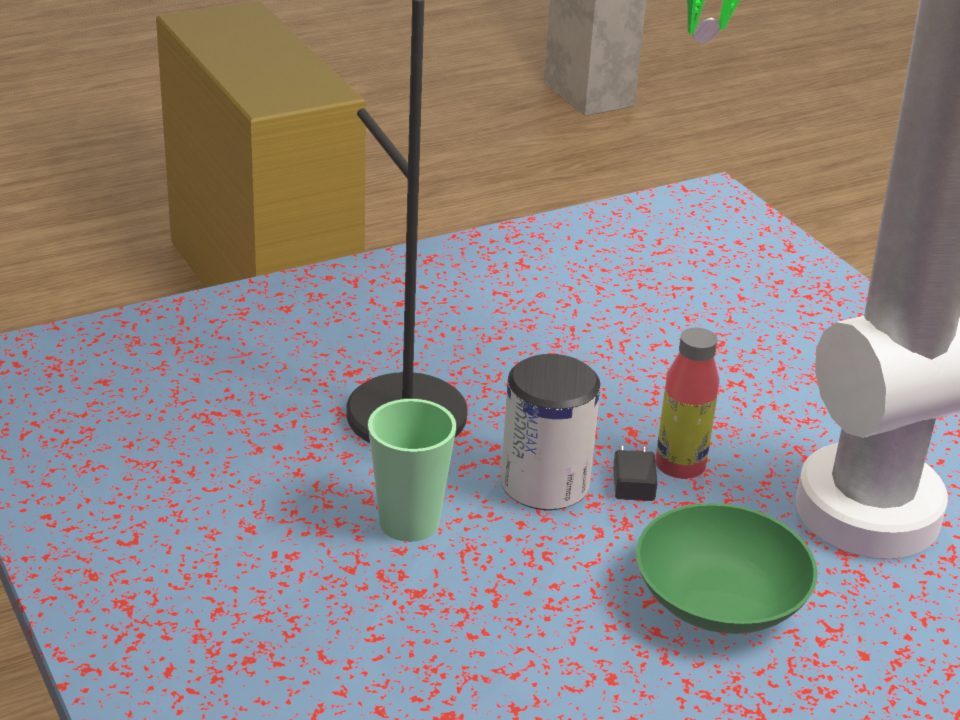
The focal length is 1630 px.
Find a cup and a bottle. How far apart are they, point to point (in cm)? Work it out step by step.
Cup: at (410, 470), depth ~ 124.1 cm
Bottle: at (689, 406), depth ~ 133.3 cm
Gap across the image ~ 22.9 cm
Depth gap = 133.3 - 124.1 = 9.2 cm
Distance = sqrt(gap across the image**2 + depth gap**2) = sqrt(22.9**2 + 9.2**2) = 24.7 cm
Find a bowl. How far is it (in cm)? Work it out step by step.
Position in the image: (726, 567)
Opposite edges: (636, 550), (814, 586)
Span in the image = sqrt((814 - 636)**2 + (586 - 550)**2) = 182 px
True span ~ 13.5 cm
Depth = focal length * true span / span in the image = 1630 * 13.5 / 182 = 120.9 cm
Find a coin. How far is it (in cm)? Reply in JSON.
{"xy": [706, 30], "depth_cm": 142.6}
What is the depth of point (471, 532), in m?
1.304
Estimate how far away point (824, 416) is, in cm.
146.0
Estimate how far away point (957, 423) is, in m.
1.460
